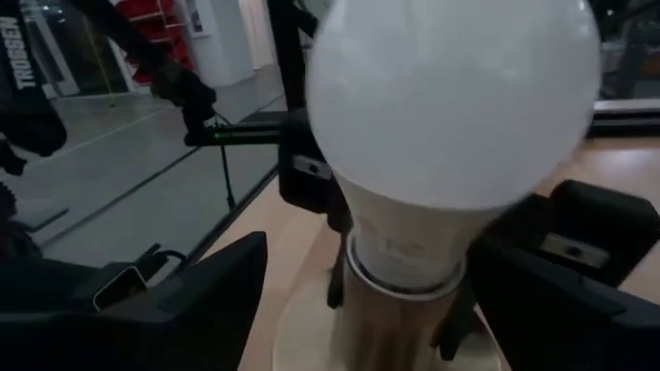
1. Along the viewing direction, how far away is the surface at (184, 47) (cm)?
roughly 449.8 cm
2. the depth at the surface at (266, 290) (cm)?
roughly 31.2 cm
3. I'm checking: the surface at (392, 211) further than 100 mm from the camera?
no
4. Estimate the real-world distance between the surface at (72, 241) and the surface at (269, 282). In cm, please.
roughly 200.7 cm
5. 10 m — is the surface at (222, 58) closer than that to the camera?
yes
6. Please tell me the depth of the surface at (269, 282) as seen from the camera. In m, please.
roughly 0.320 m
